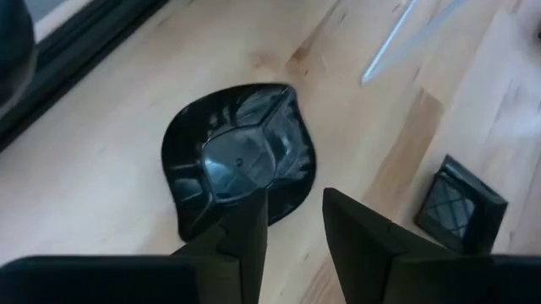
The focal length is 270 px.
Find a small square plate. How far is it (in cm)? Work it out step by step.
Location: (461, 203)
Endpoints: (428, 190), (498, 231)
Apparent size = √((498 − 428)² + (231 − 190)²) = 81 px
Actual size ≈ 5.9 cm
Distance from the camera = focal length × actual size / apparent size = 270 × 5.9 / 81 = 19.7 cm
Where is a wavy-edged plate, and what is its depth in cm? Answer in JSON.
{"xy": [238, 160], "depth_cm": 16.9}
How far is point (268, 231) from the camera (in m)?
0.18
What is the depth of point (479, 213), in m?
0.21
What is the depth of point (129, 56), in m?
0.19
